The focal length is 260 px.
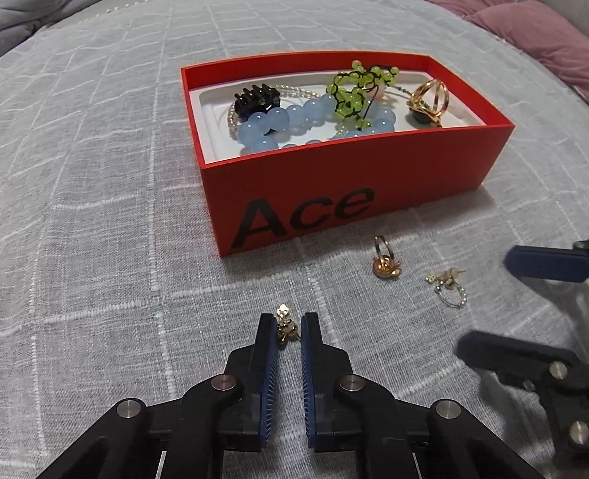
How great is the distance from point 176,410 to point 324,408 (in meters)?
0.038

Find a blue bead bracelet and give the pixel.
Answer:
(275, 120)

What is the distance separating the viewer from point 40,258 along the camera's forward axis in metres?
0.116

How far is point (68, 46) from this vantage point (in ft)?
1.029

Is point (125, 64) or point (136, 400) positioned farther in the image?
point (125, 64)

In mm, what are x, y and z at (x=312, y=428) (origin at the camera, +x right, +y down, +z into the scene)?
(5, 46, 62)

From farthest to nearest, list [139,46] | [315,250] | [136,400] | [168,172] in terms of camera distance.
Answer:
1. [139,46]
2. [168,172]
3. [315,250]
4. [136,400]

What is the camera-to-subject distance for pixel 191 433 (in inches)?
2.21

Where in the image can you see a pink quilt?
[542, 33]

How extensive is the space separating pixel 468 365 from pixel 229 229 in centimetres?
12.1

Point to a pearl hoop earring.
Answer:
(450, 289)

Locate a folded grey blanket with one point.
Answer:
[21,12]

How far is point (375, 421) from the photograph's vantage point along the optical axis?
0.199 ft

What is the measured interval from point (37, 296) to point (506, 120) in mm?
276

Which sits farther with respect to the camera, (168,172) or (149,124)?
(149,124)

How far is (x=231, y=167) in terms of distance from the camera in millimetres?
97

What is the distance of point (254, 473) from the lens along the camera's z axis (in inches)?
3.24

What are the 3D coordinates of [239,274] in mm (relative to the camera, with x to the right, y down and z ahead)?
(-24, 15, 129)

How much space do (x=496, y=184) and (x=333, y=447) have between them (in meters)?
0.199

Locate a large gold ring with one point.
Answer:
(429, 102)

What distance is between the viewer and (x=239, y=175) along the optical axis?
0.101 meters

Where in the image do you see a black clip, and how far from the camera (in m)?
(256, 99), 0.132 m

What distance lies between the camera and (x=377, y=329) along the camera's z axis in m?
0.118
